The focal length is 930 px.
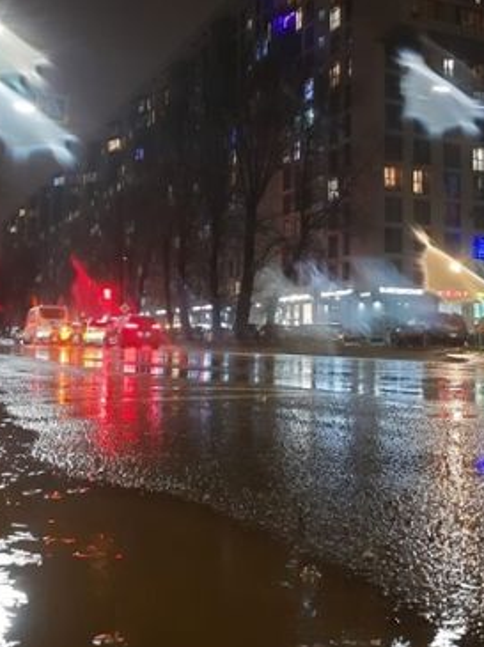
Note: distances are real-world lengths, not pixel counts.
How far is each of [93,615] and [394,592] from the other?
149 centimetres

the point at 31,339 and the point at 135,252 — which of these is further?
the point at 135,252

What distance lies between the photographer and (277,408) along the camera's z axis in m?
13.4

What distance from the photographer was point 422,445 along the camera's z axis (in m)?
9.32

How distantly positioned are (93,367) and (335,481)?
1715cm

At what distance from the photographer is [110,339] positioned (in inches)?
1984

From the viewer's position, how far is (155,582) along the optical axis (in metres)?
5.02

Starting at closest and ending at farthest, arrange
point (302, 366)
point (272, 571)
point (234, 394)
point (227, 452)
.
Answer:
1. point (272, 571)
2. point (227, 452)
3. point (234, 394)
4. point (302, 366)

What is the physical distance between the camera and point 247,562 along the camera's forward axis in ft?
17.6

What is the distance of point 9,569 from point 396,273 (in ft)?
245

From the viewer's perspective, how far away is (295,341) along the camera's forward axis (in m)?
50.7

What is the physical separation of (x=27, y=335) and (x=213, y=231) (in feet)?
42.0

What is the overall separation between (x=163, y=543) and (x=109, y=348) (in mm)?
39387

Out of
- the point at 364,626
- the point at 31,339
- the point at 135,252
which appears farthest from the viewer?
the point at 135,252

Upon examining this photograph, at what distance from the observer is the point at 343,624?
14.1ft

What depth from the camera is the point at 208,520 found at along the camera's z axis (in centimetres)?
647

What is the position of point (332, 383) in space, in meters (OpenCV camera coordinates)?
(1.79, 1.18, 18.31)

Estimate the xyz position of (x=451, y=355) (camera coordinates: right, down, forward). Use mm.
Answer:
(7751, 1179, 34087)

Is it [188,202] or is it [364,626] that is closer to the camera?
[364,626]

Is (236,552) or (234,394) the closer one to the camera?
(236,552)

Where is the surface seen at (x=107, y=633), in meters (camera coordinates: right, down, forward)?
(-0.59, 1.37, 4.26)

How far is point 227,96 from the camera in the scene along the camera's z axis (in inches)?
2064

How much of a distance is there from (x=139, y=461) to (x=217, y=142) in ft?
149
